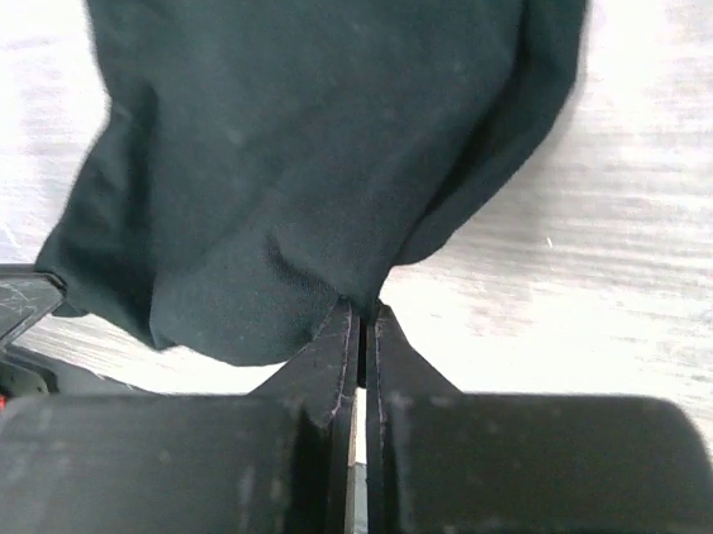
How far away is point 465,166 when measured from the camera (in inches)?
7.25

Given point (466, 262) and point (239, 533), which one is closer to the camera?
point (239, 533)

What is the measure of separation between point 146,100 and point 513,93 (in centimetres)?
19.2

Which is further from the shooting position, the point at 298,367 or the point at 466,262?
the point at 466,262

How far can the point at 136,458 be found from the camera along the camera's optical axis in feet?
0.107

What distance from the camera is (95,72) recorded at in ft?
0.915

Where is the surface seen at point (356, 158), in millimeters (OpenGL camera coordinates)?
(0, 45, -207)

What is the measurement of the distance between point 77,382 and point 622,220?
0.392 m

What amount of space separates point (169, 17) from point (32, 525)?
263 millimetres

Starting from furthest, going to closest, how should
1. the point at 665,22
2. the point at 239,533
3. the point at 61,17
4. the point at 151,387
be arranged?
the point at 151,387
the point at 61,17
the point at 665,22
the point at 239,533

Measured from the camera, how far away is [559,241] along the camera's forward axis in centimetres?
18.5

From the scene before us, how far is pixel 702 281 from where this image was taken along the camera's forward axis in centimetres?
16.5

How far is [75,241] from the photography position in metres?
0.260

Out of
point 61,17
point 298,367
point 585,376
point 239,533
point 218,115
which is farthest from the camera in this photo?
point 61,17

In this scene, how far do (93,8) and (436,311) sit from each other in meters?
0.233

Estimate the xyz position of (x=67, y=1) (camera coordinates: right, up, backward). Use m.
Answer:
(-0.160, 0.147, -0.273)

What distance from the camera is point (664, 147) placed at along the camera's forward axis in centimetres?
15.9

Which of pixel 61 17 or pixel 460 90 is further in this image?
pixel 61 17

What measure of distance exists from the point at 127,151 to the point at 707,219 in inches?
10.72

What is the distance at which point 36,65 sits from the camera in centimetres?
30.2

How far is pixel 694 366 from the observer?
6.87 inches

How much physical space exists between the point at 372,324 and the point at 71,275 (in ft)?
0.615

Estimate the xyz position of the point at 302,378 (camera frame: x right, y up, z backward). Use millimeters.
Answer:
(-9, -19, -86)
